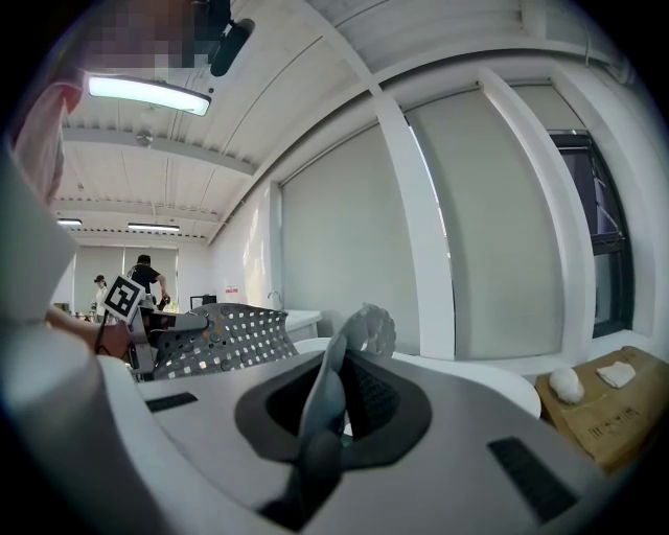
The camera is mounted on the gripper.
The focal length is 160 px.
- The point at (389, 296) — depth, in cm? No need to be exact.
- about 116 cm
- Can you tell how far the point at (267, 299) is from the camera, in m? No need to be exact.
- about 1.91 m
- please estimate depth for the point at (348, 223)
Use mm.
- about 1371 mm
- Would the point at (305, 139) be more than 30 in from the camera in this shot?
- yes
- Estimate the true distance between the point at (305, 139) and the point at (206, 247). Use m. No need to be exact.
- about 4.69 m
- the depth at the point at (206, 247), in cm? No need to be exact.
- about 415 cm
